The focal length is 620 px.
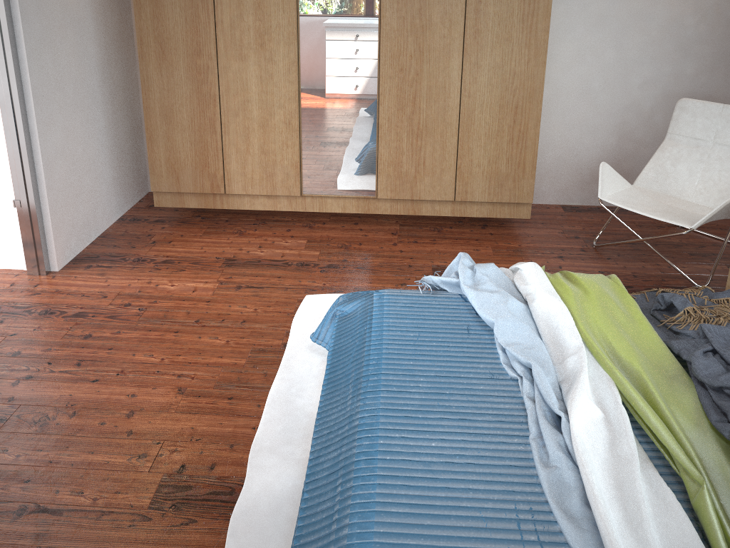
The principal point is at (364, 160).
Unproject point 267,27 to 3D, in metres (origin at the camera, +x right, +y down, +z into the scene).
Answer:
(-0.52, -0.71, 3.30)

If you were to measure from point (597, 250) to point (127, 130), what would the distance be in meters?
2.90

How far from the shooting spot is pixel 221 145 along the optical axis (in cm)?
351

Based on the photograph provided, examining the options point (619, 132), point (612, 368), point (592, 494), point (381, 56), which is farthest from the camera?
point (619, 132)

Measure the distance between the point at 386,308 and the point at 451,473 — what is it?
784 mm

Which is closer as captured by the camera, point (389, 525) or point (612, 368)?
point (389, 525)

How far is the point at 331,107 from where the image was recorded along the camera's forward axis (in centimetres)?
343

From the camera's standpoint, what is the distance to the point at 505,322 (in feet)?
6.68

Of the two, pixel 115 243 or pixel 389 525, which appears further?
pixel 115 243

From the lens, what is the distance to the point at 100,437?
6.70 ft

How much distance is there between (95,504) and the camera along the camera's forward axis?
1788 millimetres

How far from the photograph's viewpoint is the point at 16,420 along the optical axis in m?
2.11

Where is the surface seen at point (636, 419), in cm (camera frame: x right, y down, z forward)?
(72, 69, 165)

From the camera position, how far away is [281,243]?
3.49 metres

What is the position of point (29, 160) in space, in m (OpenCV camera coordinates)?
(-1.58, 0.00, 2.94)

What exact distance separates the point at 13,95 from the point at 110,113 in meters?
0.83

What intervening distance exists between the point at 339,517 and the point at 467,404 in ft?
1.65

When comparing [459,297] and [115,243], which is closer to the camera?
[459,297]

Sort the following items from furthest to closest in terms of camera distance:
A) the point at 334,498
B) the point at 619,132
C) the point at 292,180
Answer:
the point at 619,132
the point at 292,180
the point at 334,498

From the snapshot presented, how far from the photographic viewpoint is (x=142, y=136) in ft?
13.5

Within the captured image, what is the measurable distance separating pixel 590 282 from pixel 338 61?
1.75 meters

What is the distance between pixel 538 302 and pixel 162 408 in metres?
1.36

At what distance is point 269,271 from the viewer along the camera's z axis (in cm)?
317
